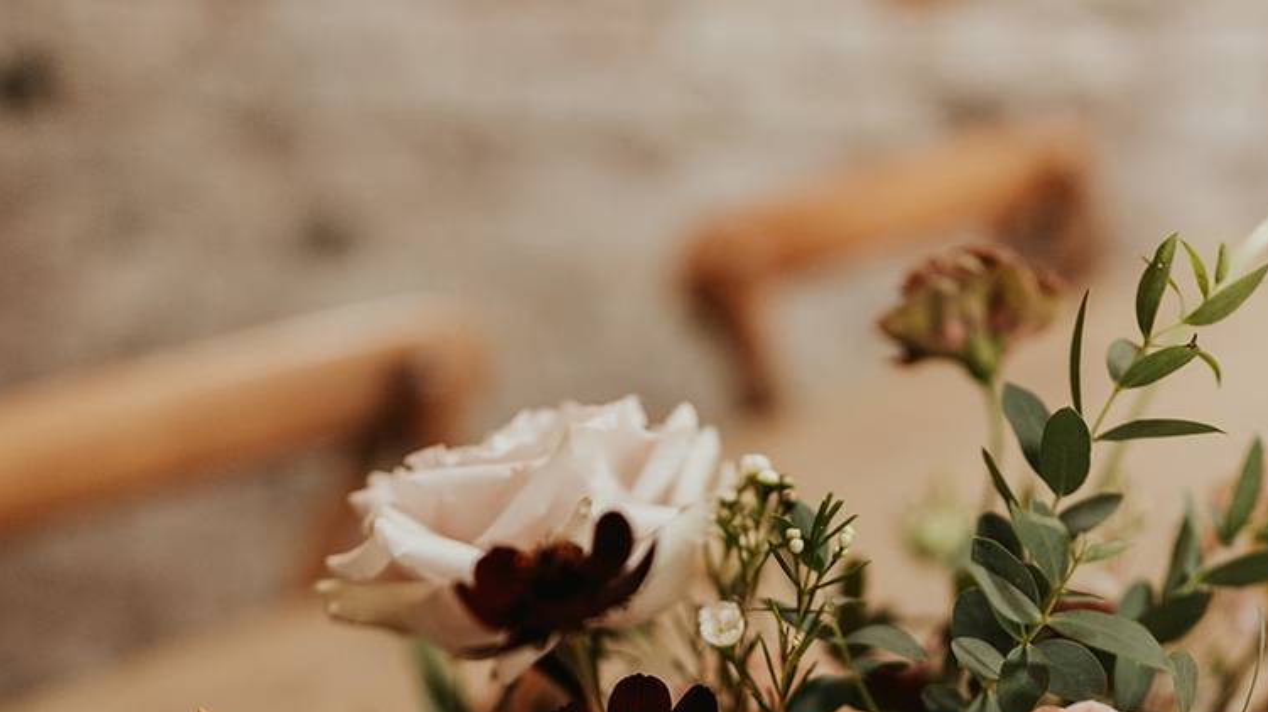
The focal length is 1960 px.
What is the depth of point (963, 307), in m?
0.57
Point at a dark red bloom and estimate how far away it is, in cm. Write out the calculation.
Location: (556, 584)
Edges: (470, 609), (654, 552)
Span in pixels = √((654 - 470)² + (609 - 552)²) = 193 px
True span ≈ 4.4 cm
Depth = focal length · true span / span in pixels = 1960 · 4.4 / 193 = 44.7 cm
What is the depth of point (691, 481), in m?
0.50
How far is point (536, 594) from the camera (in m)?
0.45
